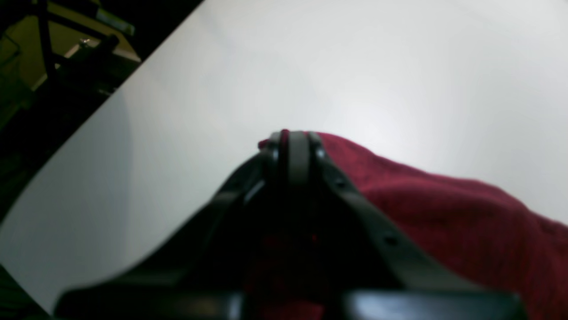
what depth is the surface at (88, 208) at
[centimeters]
About 22 cm.
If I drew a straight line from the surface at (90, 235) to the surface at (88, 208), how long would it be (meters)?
About 0.03 m.
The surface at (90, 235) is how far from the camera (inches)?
About 8 in.
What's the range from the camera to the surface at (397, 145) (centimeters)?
About 23 cm.
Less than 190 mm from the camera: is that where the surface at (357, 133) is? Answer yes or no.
No.
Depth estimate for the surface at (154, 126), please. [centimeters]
About 26 cm.
